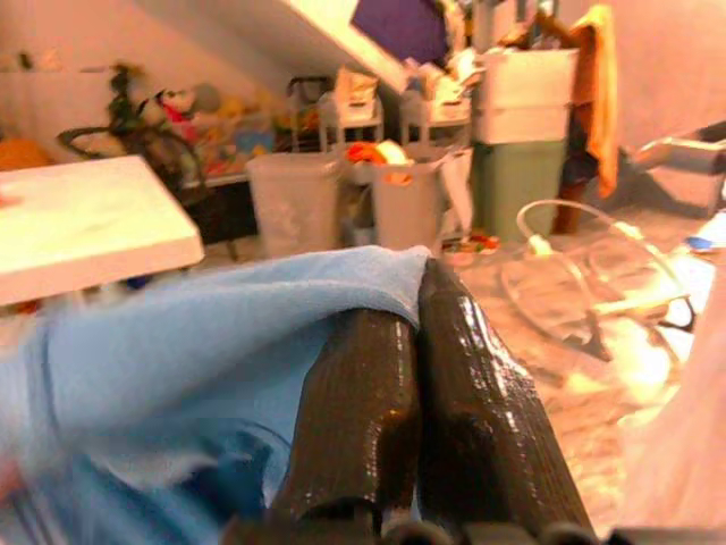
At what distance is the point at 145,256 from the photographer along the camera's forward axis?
0.585 m

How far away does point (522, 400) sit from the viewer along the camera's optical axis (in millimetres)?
61

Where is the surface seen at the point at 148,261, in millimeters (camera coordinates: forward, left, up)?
(589, 273, 5)

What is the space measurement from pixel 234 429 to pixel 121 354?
0.029m

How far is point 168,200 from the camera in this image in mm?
778

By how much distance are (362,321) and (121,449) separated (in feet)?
0.258

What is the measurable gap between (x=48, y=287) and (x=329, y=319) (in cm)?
59.1

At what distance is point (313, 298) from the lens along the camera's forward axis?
77mm

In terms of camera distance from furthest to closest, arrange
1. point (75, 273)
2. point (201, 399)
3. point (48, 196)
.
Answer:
point (48, 196) > point (75, 273) > point (201, 399)

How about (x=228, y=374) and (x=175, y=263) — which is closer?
(x=228, y=374)

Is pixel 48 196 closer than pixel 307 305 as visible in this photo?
No

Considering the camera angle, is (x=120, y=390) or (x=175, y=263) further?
(x=175, y=263)

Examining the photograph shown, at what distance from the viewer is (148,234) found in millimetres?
602

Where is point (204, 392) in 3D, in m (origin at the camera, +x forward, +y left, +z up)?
(0.094, 0.032, -0.026)

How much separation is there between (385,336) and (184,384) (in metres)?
0.049

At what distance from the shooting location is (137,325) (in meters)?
0.094

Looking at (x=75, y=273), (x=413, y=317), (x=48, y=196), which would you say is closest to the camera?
(x=413, y=317)

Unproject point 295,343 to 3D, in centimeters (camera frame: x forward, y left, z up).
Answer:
(8.4, 1.2, -1.4)

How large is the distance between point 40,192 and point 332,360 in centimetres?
102.3

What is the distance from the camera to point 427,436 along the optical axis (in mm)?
63

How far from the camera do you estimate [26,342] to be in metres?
0.110

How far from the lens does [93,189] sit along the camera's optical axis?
0.885 meters
